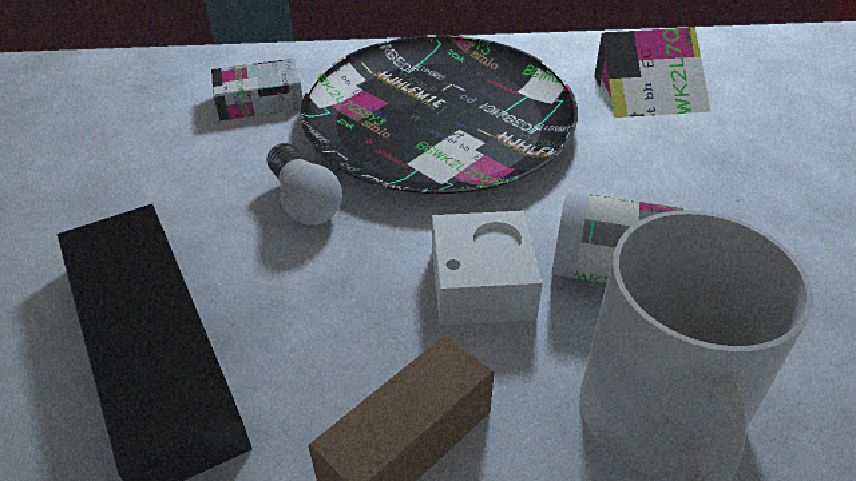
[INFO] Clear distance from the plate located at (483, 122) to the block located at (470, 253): 4.1 centimeters
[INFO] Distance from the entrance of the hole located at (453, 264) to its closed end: 0.5 centimeters
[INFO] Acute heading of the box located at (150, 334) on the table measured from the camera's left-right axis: 61°
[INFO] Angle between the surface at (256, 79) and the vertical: 90°
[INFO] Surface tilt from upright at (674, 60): 57°
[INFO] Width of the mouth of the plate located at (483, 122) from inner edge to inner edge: 23.1 centimeters
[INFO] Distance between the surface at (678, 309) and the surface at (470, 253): 13.1 centimeters
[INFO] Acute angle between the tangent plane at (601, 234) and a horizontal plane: 41°
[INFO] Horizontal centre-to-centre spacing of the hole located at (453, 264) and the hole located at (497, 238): 3.8 centimeters
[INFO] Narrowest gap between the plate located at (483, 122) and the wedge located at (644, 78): 3.7 centimeters
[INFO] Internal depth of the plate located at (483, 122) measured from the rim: 1.5 centimeters
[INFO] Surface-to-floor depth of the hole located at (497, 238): 0.5 centimeters
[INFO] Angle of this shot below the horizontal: 44°
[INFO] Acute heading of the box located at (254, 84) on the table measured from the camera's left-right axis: 14°
